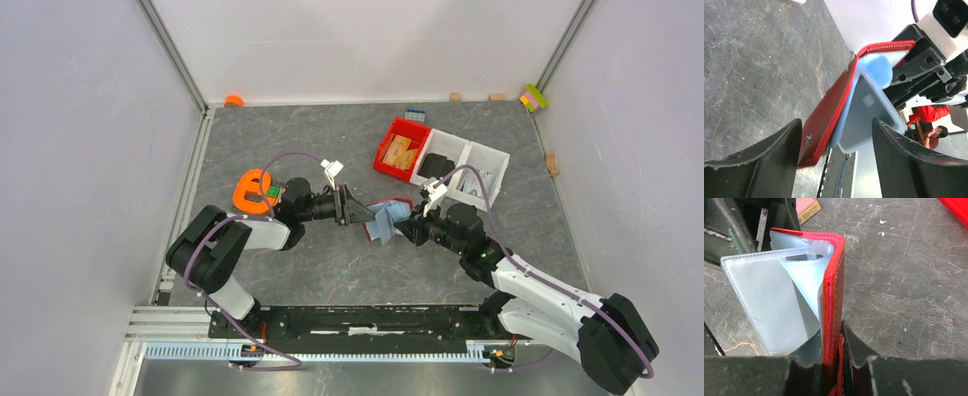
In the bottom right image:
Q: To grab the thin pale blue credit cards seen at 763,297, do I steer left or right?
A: left
